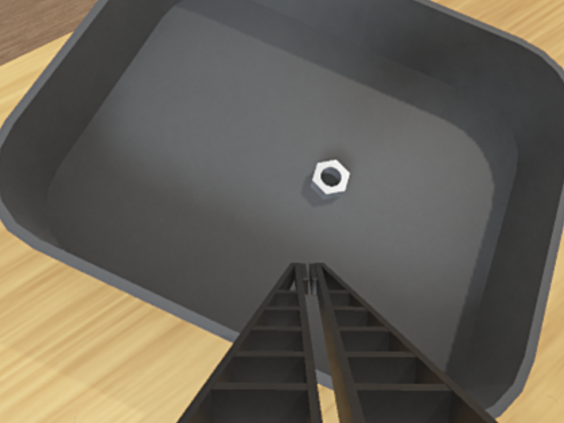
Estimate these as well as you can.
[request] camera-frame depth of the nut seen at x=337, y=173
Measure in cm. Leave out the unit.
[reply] 25.5
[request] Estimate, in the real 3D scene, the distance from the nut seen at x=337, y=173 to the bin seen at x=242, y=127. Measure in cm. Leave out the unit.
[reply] 6.5
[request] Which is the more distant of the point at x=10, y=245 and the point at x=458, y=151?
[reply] point at x=458, y=151
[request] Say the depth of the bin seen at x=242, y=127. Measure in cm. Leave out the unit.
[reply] 26.5
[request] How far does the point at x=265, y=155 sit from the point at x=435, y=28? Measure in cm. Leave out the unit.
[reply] 12.6
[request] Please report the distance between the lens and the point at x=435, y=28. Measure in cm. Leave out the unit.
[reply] 25.3
